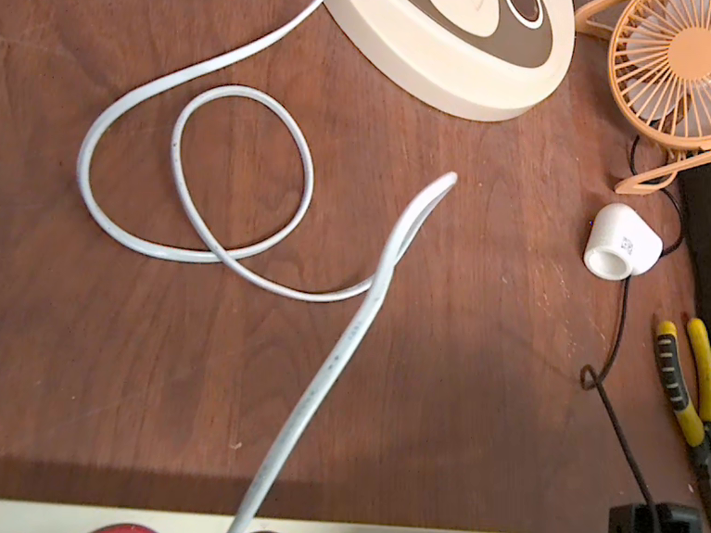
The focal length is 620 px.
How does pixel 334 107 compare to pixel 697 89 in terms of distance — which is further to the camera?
pixel 697 89

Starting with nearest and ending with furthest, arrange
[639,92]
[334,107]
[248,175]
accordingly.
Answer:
[248,175] → [334,107] → [639,92]

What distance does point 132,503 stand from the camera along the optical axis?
0.853 feet

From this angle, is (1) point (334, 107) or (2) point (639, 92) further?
(2) point (639, 92)

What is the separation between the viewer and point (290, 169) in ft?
1.028

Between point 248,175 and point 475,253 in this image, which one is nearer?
point 248,175

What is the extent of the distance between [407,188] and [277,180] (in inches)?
2.78

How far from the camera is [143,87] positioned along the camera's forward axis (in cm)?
28.8

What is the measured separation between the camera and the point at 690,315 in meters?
0.445

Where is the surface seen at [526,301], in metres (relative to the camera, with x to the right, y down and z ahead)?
(0.102, 0.021, 0.368)

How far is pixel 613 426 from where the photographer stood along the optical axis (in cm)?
38.3

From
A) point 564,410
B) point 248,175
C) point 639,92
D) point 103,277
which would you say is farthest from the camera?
point 639,92

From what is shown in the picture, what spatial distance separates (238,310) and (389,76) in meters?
0.146

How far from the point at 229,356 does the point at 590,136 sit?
0.948ft

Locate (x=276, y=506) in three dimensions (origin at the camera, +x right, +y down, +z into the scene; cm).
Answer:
(-2.7, 8.9, 28.1)

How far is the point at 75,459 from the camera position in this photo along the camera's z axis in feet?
0.840

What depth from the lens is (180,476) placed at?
26.9 cm

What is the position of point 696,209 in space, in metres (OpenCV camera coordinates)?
(0.272, -0.041, 0.451)

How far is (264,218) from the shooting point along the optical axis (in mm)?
304

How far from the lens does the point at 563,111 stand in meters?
0.422

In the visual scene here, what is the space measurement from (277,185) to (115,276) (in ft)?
0.242

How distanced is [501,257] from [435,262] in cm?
4.9

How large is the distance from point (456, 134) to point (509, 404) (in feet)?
0.492
